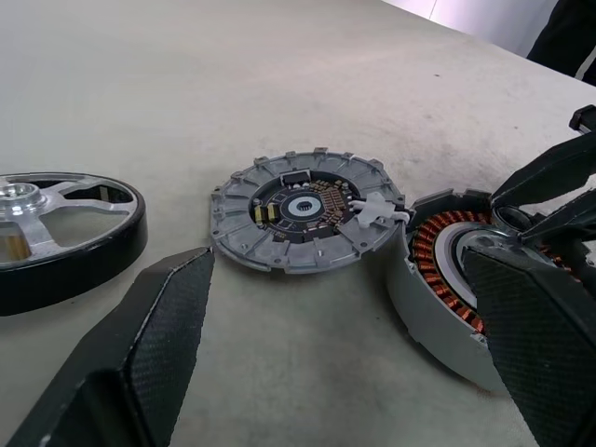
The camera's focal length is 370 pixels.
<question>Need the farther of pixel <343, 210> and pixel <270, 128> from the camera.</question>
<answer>pixel <270, 128></answer>
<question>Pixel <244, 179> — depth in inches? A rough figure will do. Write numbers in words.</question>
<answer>seven inches</answer>
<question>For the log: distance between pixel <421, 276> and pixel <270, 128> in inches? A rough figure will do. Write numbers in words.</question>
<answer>six inches</answer>
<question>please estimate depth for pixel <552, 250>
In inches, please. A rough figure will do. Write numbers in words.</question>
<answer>six inches</answer>
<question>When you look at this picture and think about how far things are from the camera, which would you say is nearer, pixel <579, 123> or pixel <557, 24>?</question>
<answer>pixel <579, 123></answer>
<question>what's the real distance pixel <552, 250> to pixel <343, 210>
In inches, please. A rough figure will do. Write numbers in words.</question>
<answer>three inches</answer>
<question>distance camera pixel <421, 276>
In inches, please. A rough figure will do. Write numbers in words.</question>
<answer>five inches</answer>
